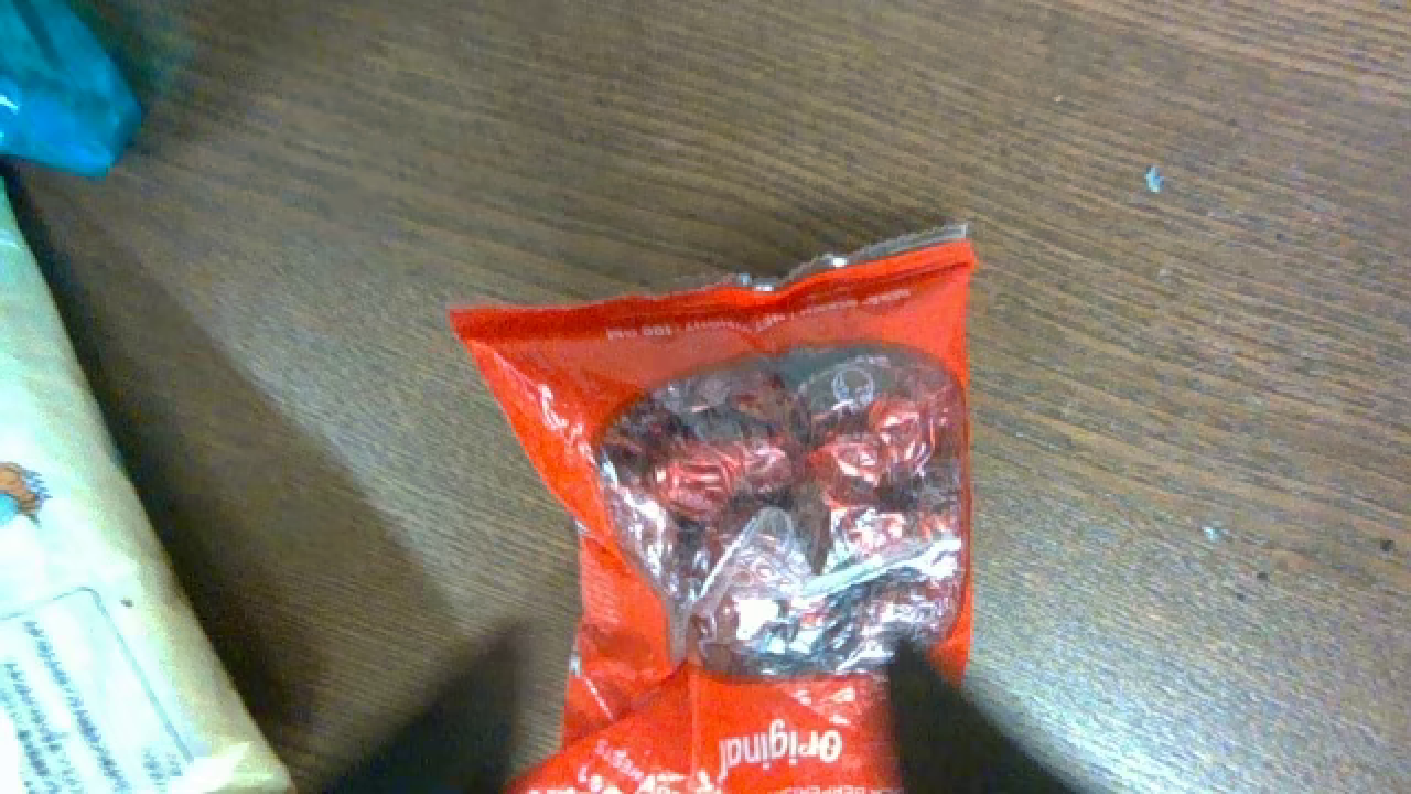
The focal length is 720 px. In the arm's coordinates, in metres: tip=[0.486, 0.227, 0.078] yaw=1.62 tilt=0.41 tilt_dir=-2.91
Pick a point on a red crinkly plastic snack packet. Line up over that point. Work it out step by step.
Red crinkly plastic snack packet: at (737, 411)
Going straight down, the gripper lands at: (702, 634)
Error right in the image ≈ 0.005 m
Error up in the image ≈ 0.032 m
Image right, in the arm's axes = (cos(yaw), sin(yaw)) = (cos(1.62), sin(1.62)) = (-0.049, 0.999)
Image up, in the arm's axes = (-sin(yaw), cos(yaw)) = (-0.999, -0.049)
Move = error right × image right + error up × image up = 0.005 × (-0.049, 0.999) + 0.032 × (-0.999, -0.049) = (-0.032, 0.003) m
New position = tip + move = (0.486, 0.227) + (-0.032, 0.003) = (0.454, 0.230) m
Length of the move = √((-0.032)² + 0.003²) = 0.032 m
Lined up to begin with (within 0.02 m)? 0.032 ≥ 0.02, so no
